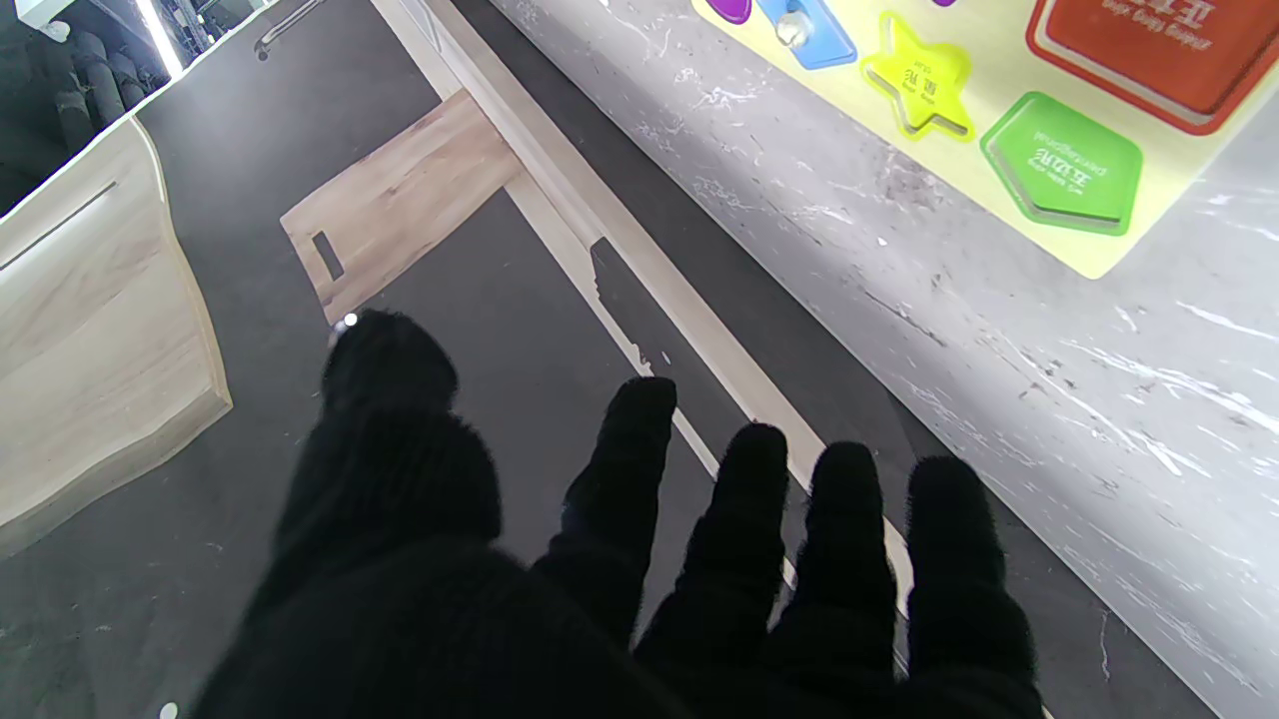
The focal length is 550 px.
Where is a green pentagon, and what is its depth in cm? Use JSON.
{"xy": [1064, 166], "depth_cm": 16.1}
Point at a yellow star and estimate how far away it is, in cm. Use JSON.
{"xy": [920, 85], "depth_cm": 18.6}
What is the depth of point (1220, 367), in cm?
16.6
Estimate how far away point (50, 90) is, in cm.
222.6
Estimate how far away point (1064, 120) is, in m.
0.149
